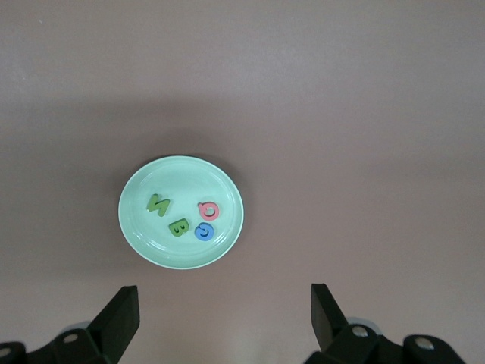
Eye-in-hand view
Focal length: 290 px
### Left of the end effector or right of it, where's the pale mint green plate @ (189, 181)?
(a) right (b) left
b

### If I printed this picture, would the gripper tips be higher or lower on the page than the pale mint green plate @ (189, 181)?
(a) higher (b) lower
b

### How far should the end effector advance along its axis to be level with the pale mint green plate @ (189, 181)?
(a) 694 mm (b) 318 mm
b

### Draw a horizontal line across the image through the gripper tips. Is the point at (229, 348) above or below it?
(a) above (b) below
b

